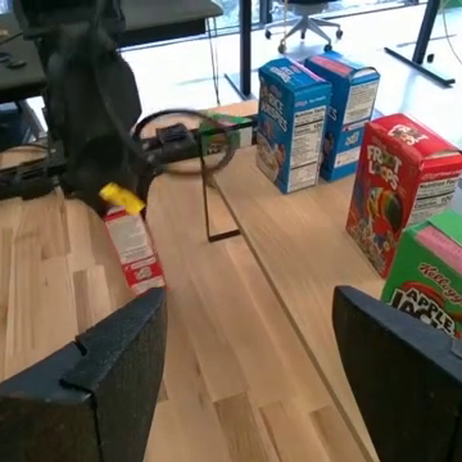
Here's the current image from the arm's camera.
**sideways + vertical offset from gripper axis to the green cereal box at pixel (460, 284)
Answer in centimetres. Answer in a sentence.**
Move the gripper 12 cm to the right and 5 cm down.

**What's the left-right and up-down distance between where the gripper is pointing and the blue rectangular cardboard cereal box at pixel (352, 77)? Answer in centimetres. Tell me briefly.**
12 cm to the right and 5 cm up.

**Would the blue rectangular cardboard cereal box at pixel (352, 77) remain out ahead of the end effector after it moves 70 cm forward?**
no

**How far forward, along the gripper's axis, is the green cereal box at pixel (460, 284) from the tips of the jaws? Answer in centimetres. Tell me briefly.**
10 cm forward.

